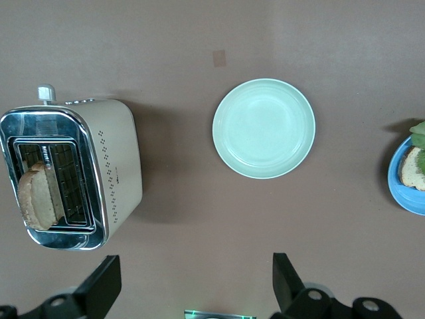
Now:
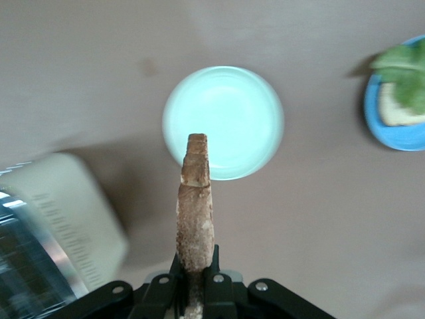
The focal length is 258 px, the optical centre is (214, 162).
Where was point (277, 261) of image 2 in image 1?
[260, 262]
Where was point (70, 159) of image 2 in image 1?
[124, 109]
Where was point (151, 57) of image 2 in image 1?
[224, 50]
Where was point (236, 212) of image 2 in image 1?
[242, 207]
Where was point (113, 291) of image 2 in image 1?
on the gripper
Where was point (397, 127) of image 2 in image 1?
[410, 189]
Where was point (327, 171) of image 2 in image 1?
[334, 202]
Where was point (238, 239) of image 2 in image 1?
[235, 230]
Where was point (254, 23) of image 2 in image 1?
[323, 54]
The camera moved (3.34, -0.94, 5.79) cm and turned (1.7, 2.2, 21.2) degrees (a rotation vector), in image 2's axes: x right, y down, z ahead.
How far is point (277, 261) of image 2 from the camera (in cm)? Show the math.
Match in image 1: (260, 262)
Lens distortion: small
With the camera's turn undone = (260, 262) rotated by (-1.7, -2.2, -21.2) degrees = (285, 248)
Parallax in y = 248 - 261 = -13 px
Pixels from centre = 248 - 162 = 86 px
Depth = (focal length * move down - pixels from centre * move ahead) / parallax = (258 * (-0.94) - 86 * 5.79) / (-13) = (-242.52 - 497.94) / (-13) = -740.46 / (-13) = 57.0 cm
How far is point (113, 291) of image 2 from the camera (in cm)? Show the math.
Match in image 1: it moves with the camera, so can't triangulate
Depth by eye: about 10.7 cm
